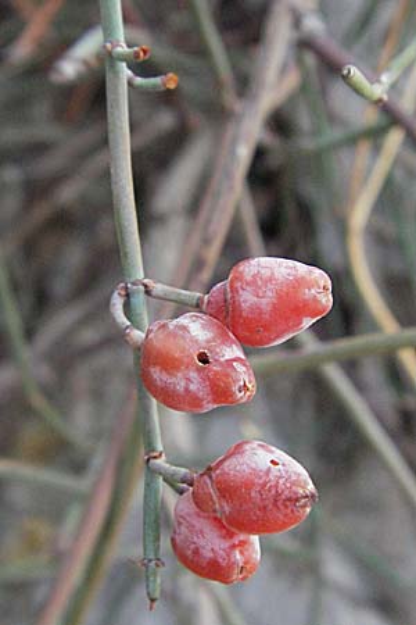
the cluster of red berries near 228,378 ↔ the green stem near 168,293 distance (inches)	0.4
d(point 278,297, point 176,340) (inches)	0.3
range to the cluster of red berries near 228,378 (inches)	3.8
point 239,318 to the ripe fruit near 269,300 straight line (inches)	0.1
